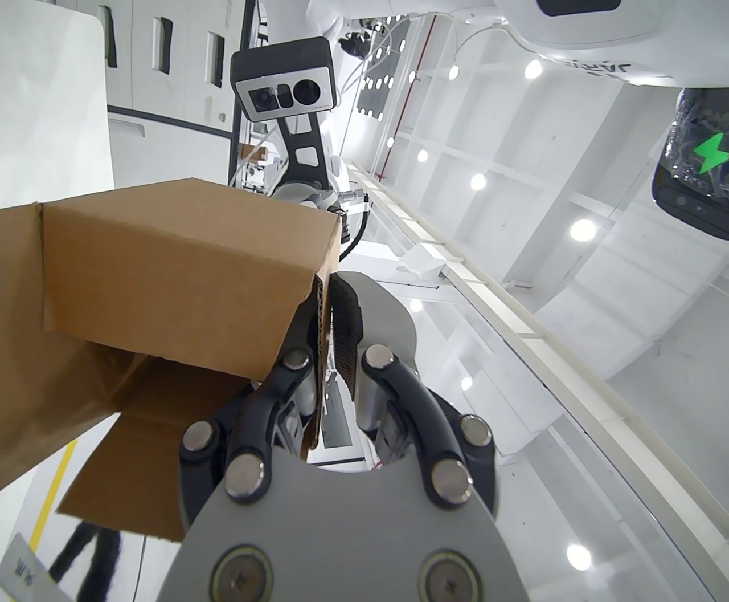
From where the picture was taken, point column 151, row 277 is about 0.10 m away.
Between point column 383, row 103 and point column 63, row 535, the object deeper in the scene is point column 383, row 103.
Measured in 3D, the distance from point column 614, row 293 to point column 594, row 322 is 0.51 m.
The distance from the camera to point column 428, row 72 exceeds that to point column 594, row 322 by 2.71 m.
